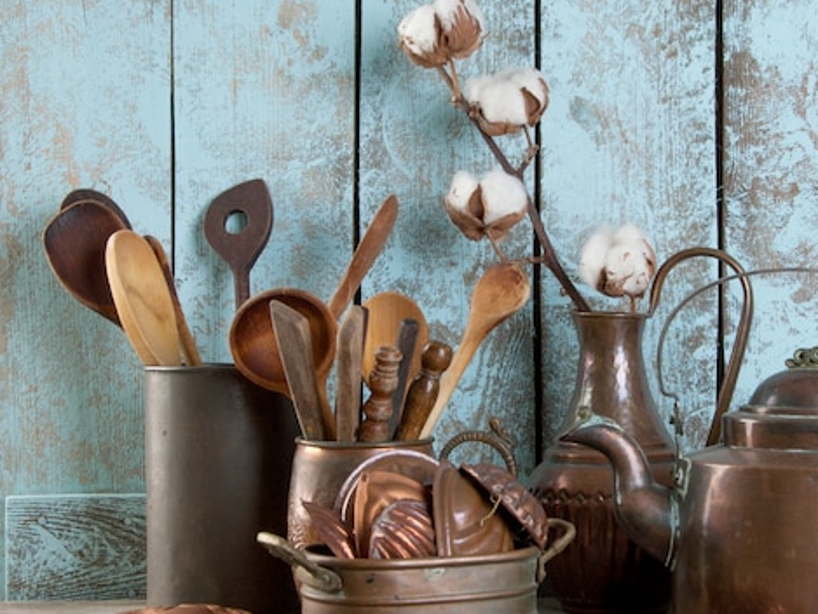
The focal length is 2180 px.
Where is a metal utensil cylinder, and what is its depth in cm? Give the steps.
Location: (217, 489)
Edges: (206, 365), (227, 606)
Apparent size = √((227 − 206)² + (606 − 365)²) = 242 px
Real size ≈ 19.5 cm
Depth = focal length × real size ÷ apparent size = 2180 × 19.5 ÷ 242 = 175.7 cm
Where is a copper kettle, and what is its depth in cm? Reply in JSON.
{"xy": [801, 520], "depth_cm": 157.7}
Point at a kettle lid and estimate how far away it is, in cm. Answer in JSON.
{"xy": [813, 410], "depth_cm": 162.0}
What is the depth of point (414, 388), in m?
1.737
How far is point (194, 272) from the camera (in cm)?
192.1
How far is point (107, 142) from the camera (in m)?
1.922
